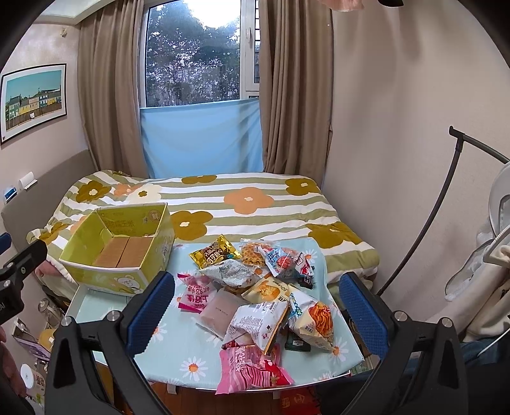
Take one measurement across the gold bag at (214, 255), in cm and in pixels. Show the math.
Actual span: about 10.8 cm
Opposite edges: (198, 266), (232, 245)
Apparent span = sqrt((232 - 198)^2 + (266 - 245)^2) = 40 px
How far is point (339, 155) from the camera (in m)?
1.221
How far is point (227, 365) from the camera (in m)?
0.265
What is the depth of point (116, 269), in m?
0.319
